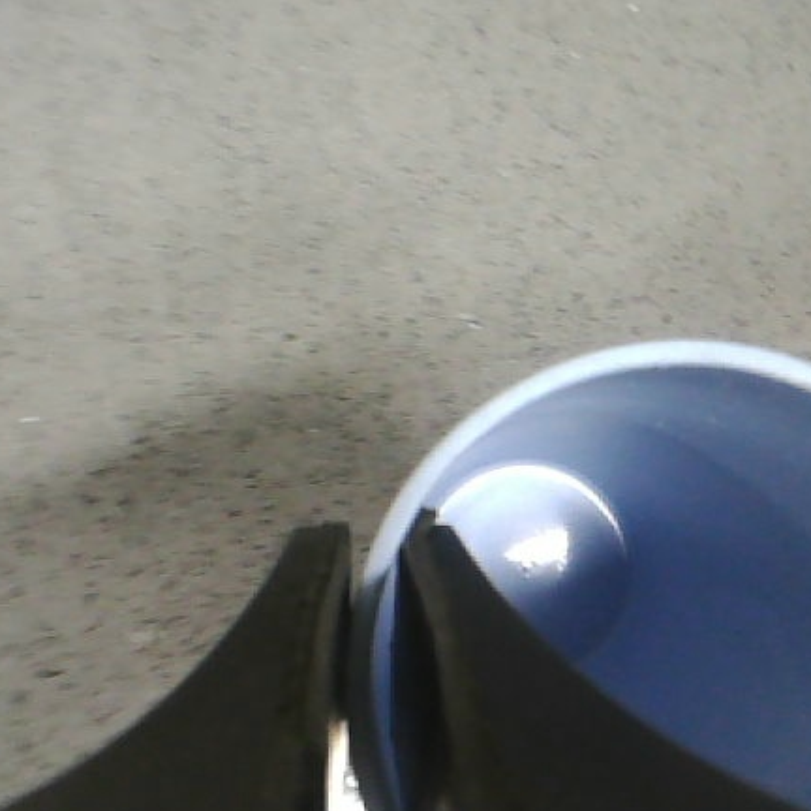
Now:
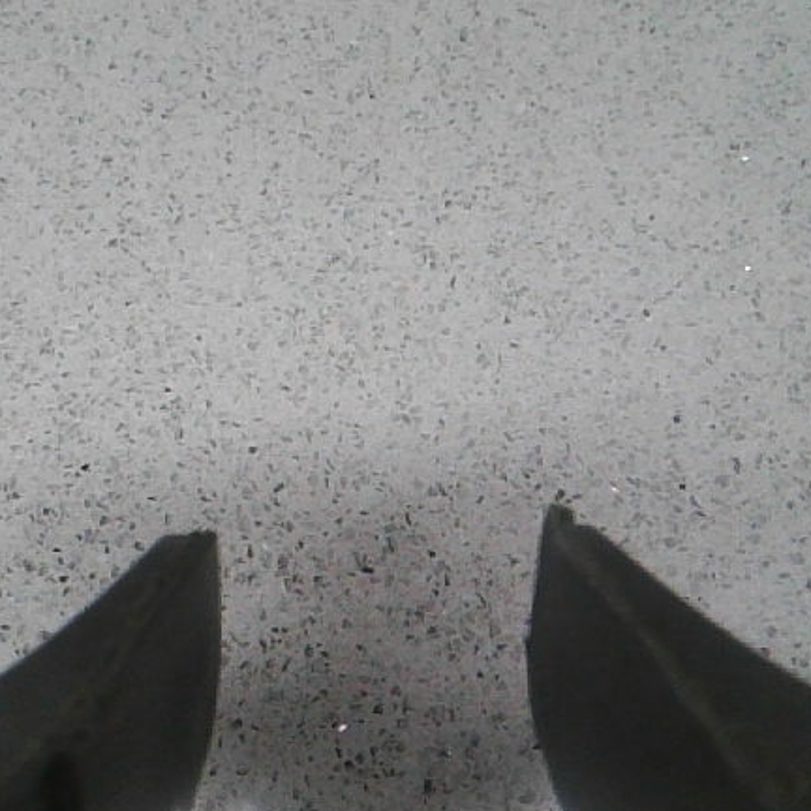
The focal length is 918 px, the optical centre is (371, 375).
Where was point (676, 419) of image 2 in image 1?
out of view
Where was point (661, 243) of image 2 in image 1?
out of view
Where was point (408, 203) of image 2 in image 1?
out of view
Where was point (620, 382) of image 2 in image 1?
out of view
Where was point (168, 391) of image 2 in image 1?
out of view
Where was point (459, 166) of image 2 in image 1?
out of view
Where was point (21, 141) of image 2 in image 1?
out of view
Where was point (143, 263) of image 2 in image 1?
out of view
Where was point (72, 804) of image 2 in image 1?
on the gripper
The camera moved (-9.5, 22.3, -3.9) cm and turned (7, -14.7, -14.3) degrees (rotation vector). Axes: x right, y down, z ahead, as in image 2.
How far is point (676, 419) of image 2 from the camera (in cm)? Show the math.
Match in image 1: out of view, so can't triangulate
Depth ≈ 26.1 cm
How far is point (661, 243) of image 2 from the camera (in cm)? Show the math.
Match in image 1: out of view, so can't triangulate
Depth ≈ 28.1 cm
